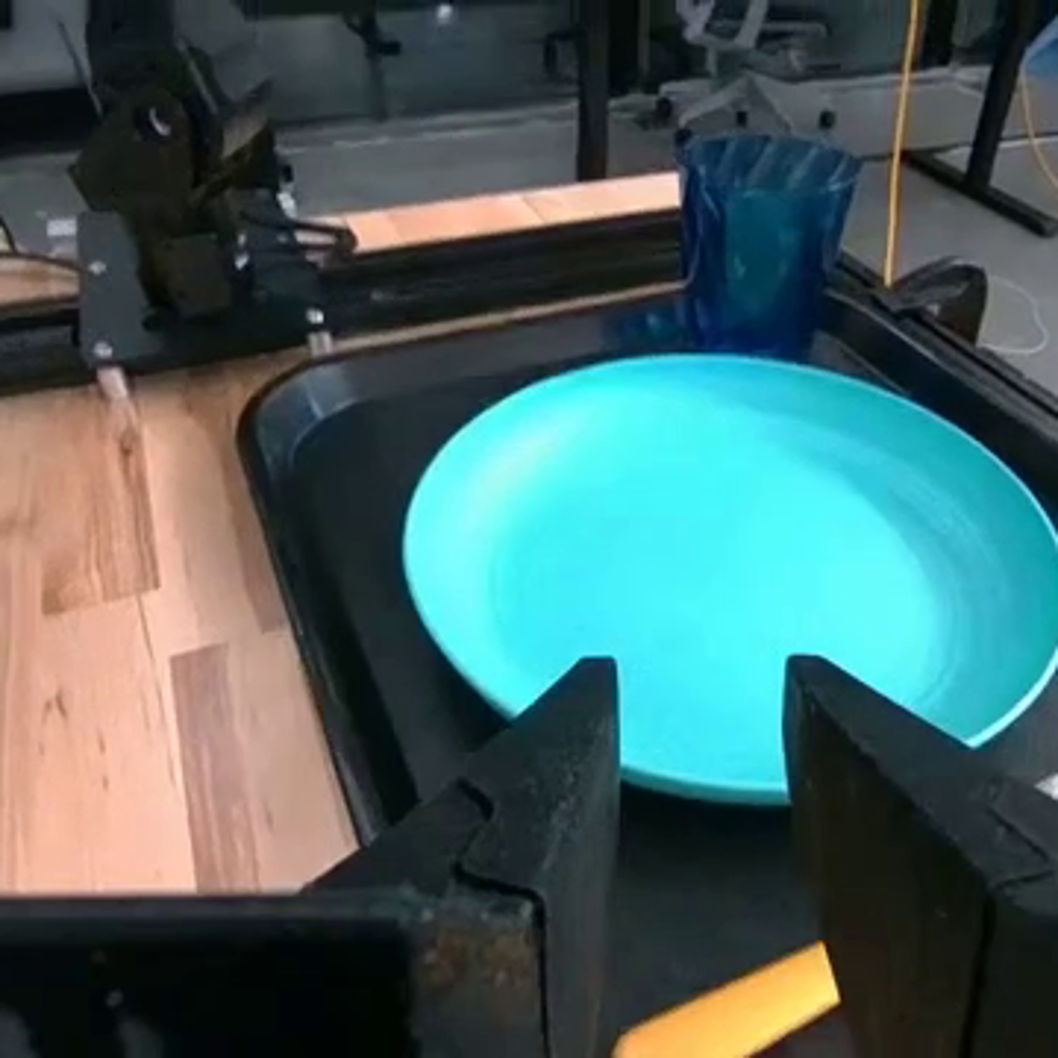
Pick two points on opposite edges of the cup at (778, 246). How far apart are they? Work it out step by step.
True size ≈ 7.7 cm
Edge pixels: (686, 246), (839, 246)
Apparent size = 839 - 686 = 153 px
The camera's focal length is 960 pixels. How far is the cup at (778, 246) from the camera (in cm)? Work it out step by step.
Depth = focal length × true size / apparent size = 960 × 7.7 / 153 = 48.3 cm
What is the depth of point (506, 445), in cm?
42.1
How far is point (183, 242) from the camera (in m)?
0.482
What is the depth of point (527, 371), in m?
0.521
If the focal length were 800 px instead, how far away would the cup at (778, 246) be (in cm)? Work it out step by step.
Depth = focal length × true size / apparent size = 800 × 7.7 / 153 = 40.3 cm
